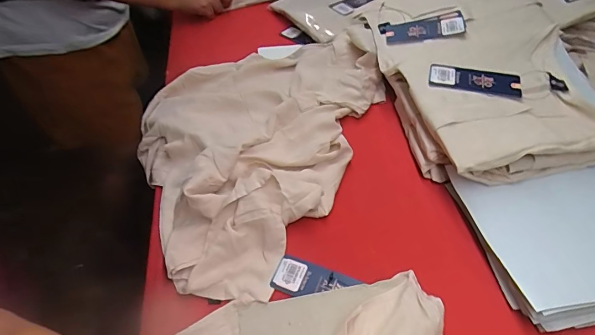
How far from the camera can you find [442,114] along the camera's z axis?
19.82 inches

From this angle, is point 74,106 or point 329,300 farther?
point 74,106

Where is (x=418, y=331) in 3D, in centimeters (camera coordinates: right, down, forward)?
(12.2, 16.6, 39.4)

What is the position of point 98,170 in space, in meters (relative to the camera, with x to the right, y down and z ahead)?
(-0.747, 0.011, 1.464)

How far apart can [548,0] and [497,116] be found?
0.295m

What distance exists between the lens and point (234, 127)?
0.617 m

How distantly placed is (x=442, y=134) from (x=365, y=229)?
15.5 centimetres

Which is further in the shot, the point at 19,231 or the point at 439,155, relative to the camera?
the point at 19,231

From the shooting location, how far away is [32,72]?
0.816 m

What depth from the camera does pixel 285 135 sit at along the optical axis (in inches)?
24.22

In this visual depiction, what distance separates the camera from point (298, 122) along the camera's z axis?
2.023ft

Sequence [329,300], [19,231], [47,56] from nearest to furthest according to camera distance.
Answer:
[329,300] → [47,56] → [19,231]

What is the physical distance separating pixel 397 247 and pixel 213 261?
0.752ft

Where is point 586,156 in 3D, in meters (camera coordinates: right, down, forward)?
(0.367, -0.014, 0.496)

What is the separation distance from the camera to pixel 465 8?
645mm

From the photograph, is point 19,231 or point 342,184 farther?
point 19,231

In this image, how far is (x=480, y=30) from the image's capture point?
61.8cm

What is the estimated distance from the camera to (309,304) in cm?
43.7

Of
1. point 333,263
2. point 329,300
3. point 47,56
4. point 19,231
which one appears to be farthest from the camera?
point 19,231

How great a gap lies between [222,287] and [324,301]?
0.395ft

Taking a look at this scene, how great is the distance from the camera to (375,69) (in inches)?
25.92

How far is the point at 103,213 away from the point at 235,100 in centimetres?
112.5

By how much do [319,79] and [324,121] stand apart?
4.08 inches
